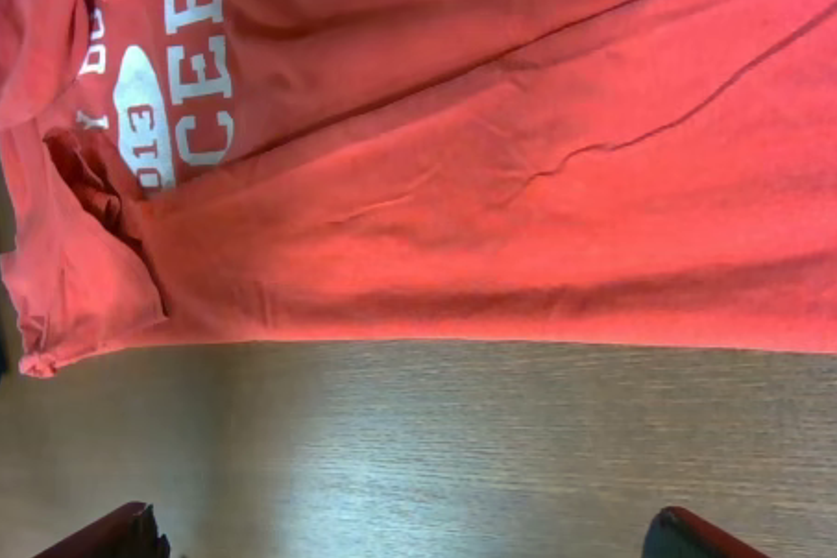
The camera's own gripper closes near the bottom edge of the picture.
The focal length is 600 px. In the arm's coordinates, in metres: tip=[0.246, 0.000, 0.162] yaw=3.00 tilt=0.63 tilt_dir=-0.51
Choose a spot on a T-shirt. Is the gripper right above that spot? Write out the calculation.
T-shirt: at (595, 163)
Spot straight below the gripper: (651, 331)
Gap right in the picture ≈ -0.026 m
Gap up in the picture ≈ 0.063 m
Picture right, in the arm's axes = (cos(yaw), sin(yaw)) = (cos(3.00), sin(3.00)) = (-0.990, 0.141)
Picture up, in the arm's axes = (-sin(yaw), cos(yaw)) = (-0.141, -0.990)
Move = gap right · picture right + gap up · picture up = -0.026 · (-0.990, 0.141) + 0.063 · (-0.141, -0.990) = (0.017, -0.066) m
Goal = tip + move = (0.246, 0.000) + (0.017, -0.066) = (0.263, -0.066) m
Distance to move = √(0.017² + (-0.066)²) = 0.068 m
Lined up (within 0.02 m)? 0.068 ≥ 0.02, so no
